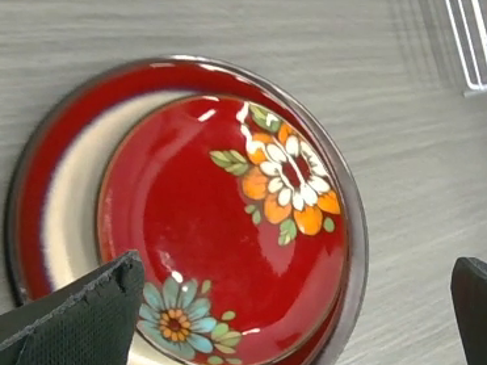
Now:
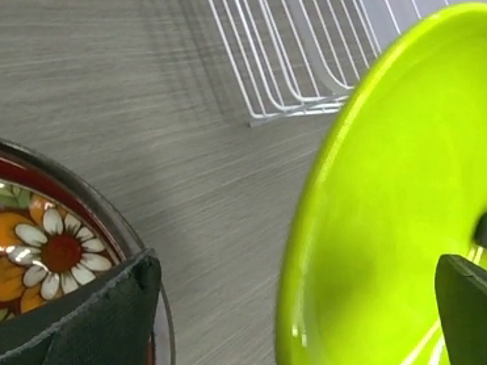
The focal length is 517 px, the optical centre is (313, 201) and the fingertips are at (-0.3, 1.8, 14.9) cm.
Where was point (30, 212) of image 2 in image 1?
[278, 135]
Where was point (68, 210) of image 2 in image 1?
[304, 139]
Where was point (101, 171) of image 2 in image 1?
[323, 116]
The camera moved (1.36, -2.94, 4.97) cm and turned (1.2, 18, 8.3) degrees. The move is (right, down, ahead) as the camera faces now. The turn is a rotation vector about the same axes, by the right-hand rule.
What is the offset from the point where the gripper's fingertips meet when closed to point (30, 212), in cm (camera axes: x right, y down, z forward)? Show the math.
In image 1: (278, 135)
Lens distortion: small
With the camera's turn undone = (278, 135) rotated by (-1.2, -18, -8.3) degrees = (97, 160)
Disparity in x = 97 - 30 = 67 px
Pixels from centre = 97 - 313 = -216 px
Depth = (focal length * move right - pixels from centre * move ahead) / disparity = (517 * 1.36 - (-216) * 4.97) / 67 = (703.12 - (-1073.52)) / 67 = 1776.64 / 67 = 26.5 cm
Right of the camera: about -14.7 cm
Down from the camera: about 0.6 cm
Offset = (right, down, depth) - fingertips = (-14.7, 0.6, 26.5) - (-0.3, 1.8, 14.9) = (-14.4, -1.2, 11.6) cm
Between the fingers? no
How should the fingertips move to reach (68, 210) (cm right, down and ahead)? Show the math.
In image 1: (304, 139)
Lens distortion: small
With the camera's turn undone = (304, 139) rotated by (-1.2, -18, -8.3) degrees = (127, 161)
Disparity in x = 127 - 68 = 59 px
Pixels from centre = 127 - 313 = -186 px
Depth = (focal length * move right - pixels from centre * move ahead) / disparity = (517 * 1.36 - (-186) * 4.97) / 59 = (703.12 - (-924.42)) / 59 = 1627.54 / 59 = 27.6 cm
Right of the camera = (x - centre x) * depth / focal length = (68 - 313) * 27.6 / 517 = -13.1 cm
Down from the camera = (y - centre y) * depth / focal length = (210 - 201) * 27.6 / 517 = 0.5 cm
Offset = (right, down, depth) - fingertips = (-13.1, 0.5, 27.6) - (-0.3, 1.8, 14.9) = (-12.8, -1.3, 12.7) cm
Between the fingers? no
